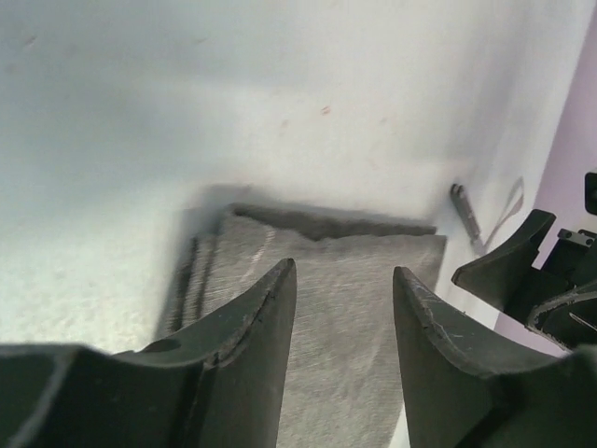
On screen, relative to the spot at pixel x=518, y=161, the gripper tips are lower.
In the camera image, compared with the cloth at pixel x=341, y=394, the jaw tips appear higher.
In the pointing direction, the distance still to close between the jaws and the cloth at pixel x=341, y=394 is 0.4 inches.
